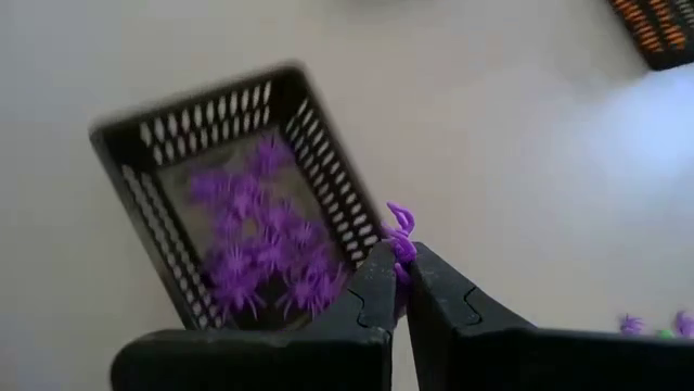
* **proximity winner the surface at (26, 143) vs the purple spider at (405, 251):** The purple spider at (405, 251).
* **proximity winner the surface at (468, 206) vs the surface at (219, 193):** The surface at (219, 193).
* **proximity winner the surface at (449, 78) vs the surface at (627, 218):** The surface at (449, 78).
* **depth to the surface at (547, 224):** 29.9 cm.
